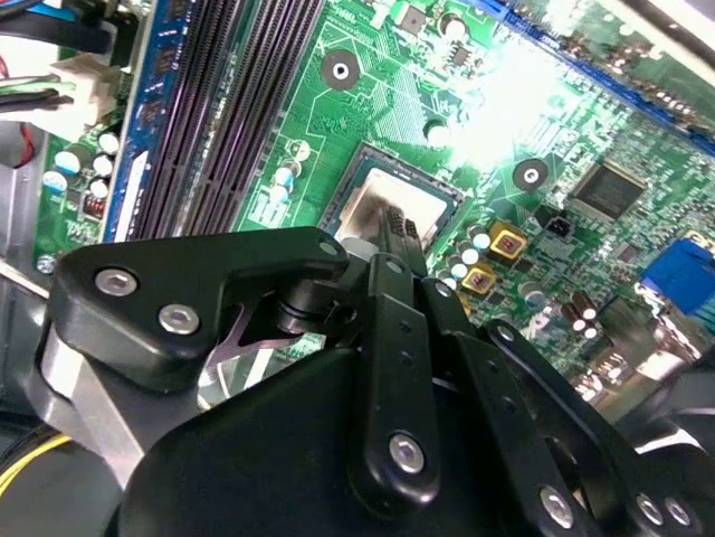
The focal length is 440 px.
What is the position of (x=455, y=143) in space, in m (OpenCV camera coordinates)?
(0.034, -0.042, 0.152)

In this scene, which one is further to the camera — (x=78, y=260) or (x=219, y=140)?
(x=219, y=140)

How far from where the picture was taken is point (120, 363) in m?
0.066

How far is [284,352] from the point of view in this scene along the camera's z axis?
0.202 m

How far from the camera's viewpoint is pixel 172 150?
0.485 feet

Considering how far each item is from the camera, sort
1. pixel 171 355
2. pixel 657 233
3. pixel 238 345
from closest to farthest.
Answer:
pixel 171 355 → pixel 238 345 → pixel 657 233

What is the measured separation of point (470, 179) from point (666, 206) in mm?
75

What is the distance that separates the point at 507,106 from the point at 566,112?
2.0 centimetres

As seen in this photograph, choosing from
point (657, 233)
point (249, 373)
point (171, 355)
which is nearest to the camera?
point (171, 355)

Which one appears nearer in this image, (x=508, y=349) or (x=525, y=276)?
(x=508, y=349)

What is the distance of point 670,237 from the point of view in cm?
17.1

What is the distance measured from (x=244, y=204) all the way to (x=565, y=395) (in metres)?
0.123

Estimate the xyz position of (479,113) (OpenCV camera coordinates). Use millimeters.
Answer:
(41, -51, 147)

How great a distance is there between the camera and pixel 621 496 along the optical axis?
84mm

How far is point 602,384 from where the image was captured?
0.206 metres

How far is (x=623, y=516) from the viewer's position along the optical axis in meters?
0.082

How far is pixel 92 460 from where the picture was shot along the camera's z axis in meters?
0.240

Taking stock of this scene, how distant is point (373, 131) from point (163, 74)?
67 millimetres

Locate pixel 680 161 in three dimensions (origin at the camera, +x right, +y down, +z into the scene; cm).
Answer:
(11.4, -3.7, 15.4)

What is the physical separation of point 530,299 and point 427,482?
0.434ft

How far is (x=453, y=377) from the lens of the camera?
0.095 metres

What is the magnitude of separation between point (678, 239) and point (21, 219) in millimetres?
259

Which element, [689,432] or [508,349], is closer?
[508,349]
